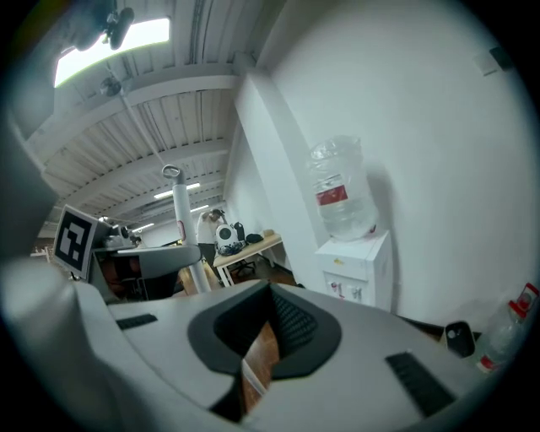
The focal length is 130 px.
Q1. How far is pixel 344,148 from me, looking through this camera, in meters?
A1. about 0.424 meters

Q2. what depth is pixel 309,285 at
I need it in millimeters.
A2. about 1092 millimeters

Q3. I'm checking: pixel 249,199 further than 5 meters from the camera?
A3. nope

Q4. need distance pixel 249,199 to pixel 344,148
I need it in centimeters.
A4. about 251.2 centimeters

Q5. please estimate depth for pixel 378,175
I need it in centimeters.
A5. about 57.2 centimeters

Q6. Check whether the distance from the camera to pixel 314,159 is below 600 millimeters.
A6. yep

